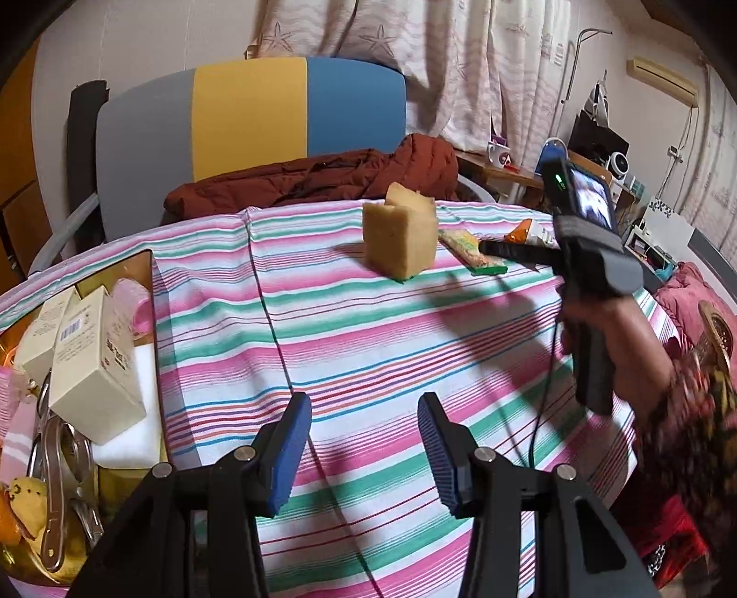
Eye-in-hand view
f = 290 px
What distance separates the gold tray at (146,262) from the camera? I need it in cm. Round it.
roughly 22 centimetres
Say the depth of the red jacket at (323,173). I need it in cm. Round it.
roughly 81 centimetres
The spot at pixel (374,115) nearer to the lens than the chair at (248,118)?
no
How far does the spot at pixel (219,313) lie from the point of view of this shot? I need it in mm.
roughly 238 millimetres
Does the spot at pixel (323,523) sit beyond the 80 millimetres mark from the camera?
yes
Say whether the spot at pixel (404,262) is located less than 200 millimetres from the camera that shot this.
no
